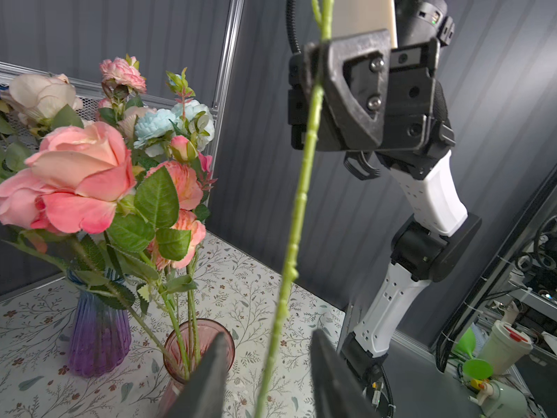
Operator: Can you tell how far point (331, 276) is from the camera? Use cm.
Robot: 88.4
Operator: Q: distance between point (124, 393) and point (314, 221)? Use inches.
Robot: 26.4
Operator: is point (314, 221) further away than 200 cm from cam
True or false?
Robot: False
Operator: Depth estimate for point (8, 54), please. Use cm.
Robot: 40.3
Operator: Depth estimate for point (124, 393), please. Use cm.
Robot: 43.1
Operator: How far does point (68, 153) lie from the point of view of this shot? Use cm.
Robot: 15.0
